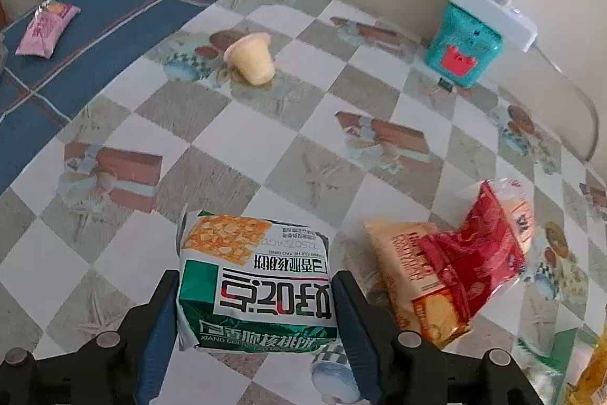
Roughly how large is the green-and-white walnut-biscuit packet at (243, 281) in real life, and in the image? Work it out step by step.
Physical span ≈ 5.2 cm
Edge pixels: (180, 281), (330, 282)
Apparent span = sqrt((330 - 180)^2 + (282 - 281)^2) = 150 px
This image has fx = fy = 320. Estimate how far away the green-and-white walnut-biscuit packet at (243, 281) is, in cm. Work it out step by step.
Distance = focal length * physical span / apparent span = 320 * 5.2 / 150 = 11.1 cm
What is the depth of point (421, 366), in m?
0.062
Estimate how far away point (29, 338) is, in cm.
17.2
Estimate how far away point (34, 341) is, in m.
0.172
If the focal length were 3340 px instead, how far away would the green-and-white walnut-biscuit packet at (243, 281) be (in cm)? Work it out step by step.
Distance = focal length * physical span / apparent span = 3340 * 5.2 / 150 = 115.8 cm
